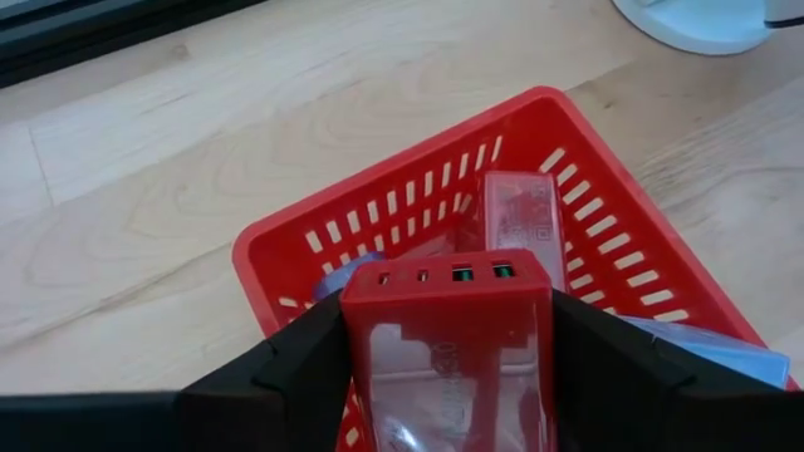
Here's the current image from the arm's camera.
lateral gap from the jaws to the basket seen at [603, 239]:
5.5 cm right
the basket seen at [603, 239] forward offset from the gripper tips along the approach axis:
2.9 cm
